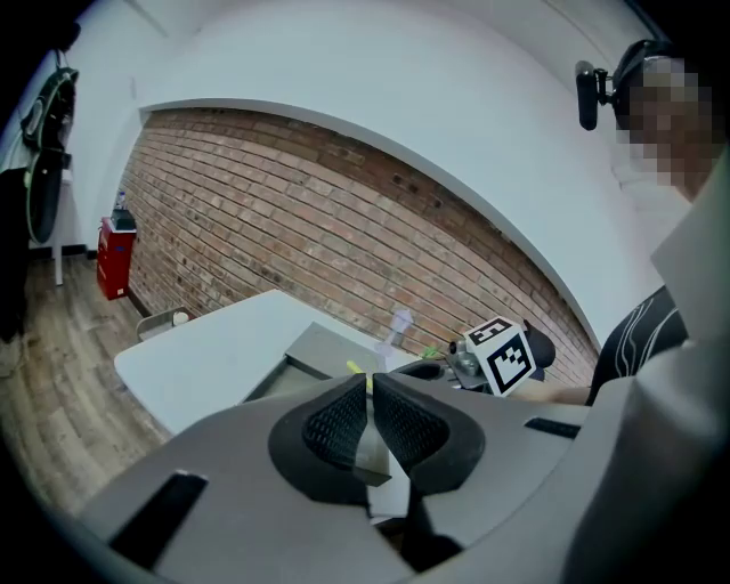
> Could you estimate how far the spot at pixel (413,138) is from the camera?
about 45.5 cm
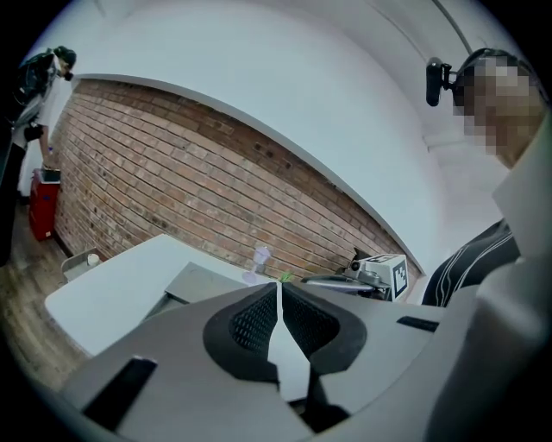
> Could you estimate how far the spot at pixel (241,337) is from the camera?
about 6.1 cm
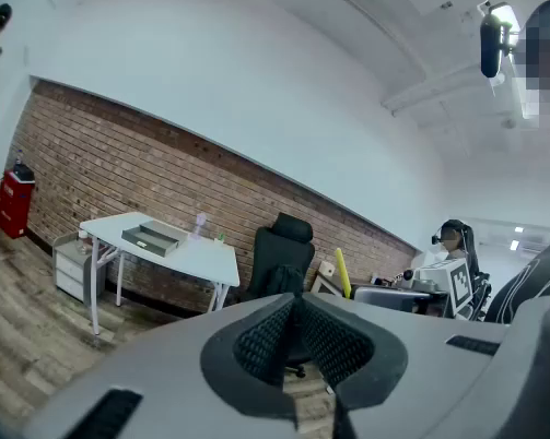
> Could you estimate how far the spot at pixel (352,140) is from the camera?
about 135.6 cm
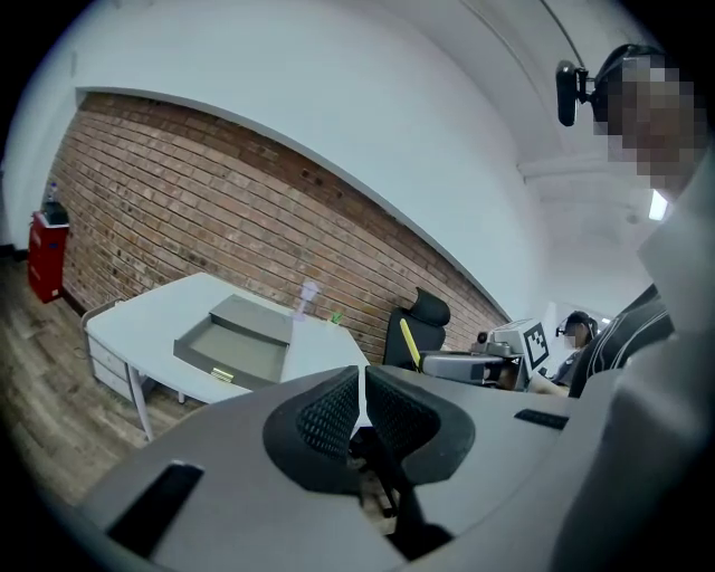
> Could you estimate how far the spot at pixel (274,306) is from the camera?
about 73.2 cm
